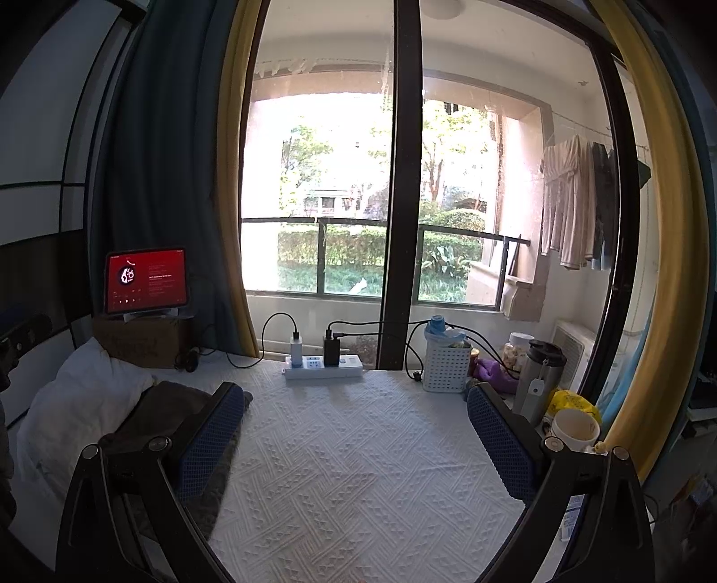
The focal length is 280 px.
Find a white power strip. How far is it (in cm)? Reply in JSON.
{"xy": [349, 363], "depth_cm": 67.2}
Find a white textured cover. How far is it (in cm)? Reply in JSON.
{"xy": [372, 478], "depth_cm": 35.8}
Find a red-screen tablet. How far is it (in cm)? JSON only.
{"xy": [143, 280], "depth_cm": 54.9}
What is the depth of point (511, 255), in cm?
215.1
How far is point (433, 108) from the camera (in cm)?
165.6
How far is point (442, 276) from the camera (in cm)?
219.2
